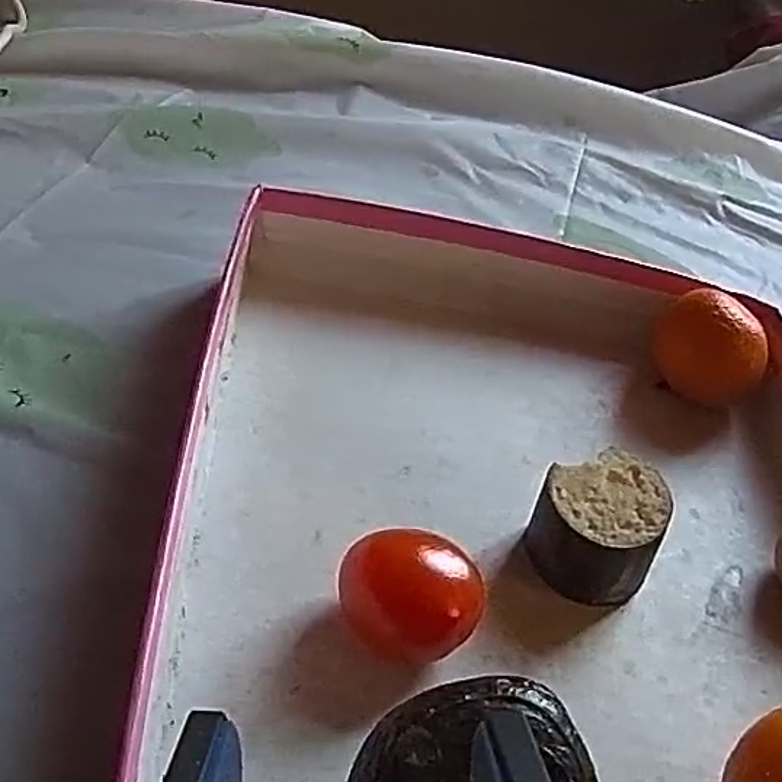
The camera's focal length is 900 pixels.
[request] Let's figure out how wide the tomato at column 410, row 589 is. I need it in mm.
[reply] Close to 31 millimeters.
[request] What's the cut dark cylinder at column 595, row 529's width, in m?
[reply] About 0.031 meters across.
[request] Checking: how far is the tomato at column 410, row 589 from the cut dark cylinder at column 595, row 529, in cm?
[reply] I'd say 5.1 centimeters.
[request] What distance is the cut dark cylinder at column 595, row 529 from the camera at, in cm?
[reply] It's 20.1 centimeters away.
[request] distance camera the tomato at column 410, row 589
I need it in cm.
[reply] Around 17.9 centimeters.
